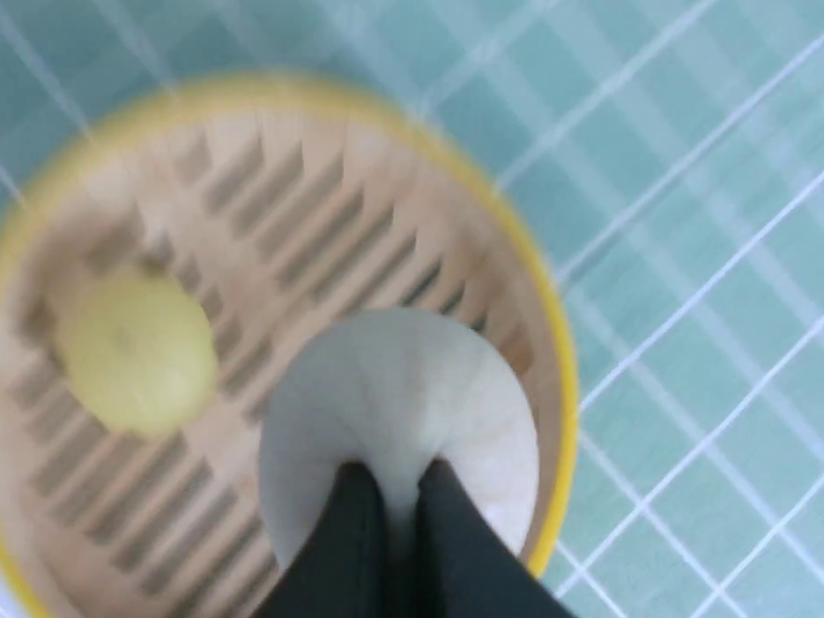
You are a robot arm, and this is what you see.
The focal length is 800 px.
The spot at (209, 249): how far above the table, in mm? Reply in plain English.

Relative to the table, the height of the spot at (209, 249) is 25 mm.

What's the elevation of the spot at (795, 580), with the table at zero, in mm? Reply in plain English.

Measured up from the table, the spot at (795, 580) is at 0 mm.

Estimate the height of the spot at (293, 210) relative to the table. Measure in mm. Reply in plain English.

Measured up from the table, the spot at (293, 210) is at 26 mm.

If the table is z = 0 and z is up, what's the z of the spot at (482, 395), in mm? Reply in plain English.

The spot at (482, 395) is 233 mm above the table.

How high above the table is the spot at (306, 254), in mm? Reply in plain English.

The spot at (306, 254) is 25 mm above the table.

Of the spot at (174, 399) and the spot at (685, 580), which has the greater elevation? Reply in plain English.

Of the spot at (174, 399) and the spot at (685, 580), the spot at (174, 399) is higher.

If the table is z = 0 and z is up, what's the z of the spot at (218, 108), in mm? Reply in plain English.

Measured up from the table, the spot at (218, 108) is at 57 mm.

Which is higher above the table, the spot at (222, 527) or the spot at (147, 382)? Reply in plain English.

The one that's higher is the spot at (147, 382).

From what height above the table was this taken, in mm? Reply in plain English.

The camera is 351 mm above the table.

